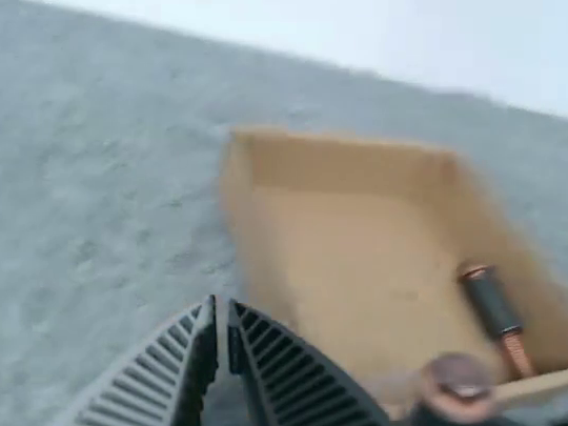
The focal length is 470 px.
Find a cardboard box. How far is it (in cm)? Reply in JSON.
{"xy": [353, 231], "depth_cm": 28.0}
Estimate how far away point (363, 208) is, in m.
0.296
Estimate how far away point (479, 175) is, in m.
0.376
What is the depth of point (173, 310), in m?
0.212
